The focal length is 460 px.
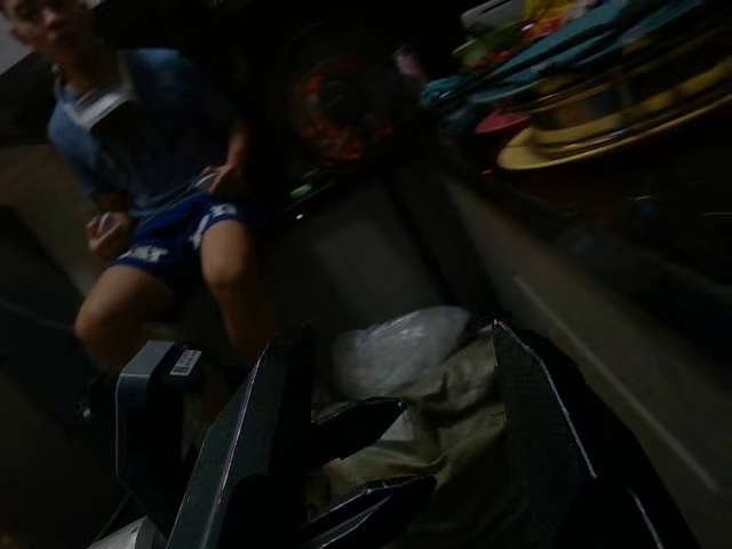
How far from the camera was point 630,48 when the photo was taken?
0.28 metres

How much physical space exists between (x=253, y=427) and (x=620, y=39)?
1.052ft

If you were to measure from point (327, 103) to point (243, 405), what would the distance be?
1167 mm

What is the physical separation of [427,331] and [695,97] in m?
0.85

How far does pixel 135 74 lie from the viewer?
1131 millimetres

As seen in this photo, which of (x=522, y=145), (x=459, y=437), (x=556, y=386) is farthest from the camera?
(x=459, y=437)

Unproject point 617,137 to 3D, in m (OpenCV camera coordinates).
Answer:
(0.156, -0.079, 0.289)

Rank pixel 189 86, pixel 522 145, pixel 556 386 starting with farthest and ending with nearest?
1. pixel 189 86
2. pixel 522 145
3. pixel 556 386

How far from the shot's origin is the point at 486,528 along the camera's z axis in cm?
86.1

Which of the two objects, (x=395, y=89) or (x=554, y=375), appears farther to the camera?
(x=395, y=89)

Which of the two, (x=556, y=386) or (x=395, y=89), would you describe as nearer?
(x=556, y=386)

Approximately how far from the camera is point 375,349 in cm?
112.0

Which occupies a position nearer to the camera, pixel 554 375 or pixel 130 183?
pixel 554 375

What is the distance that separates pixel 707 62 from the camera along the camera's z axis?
26.3 cm

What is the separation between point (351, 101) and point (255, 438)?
1163mm

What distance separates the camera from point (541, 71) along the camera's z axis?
329 millimetres

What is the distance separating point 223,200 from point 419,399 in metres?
0.66

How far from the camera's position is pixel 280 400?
78 millimetres

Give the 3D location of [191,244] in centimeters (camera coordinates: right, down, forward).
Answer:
(-43.8, -5.1, 115.0)

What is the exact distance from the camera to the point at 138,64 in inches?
44.80

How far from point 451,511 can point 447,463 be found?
0.300ft

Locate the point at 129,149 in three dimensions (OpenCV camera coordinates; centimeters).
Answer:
(-60.3, -29.2, 117.0)

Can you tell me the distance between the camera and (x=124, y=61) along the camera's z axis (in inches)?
44.13
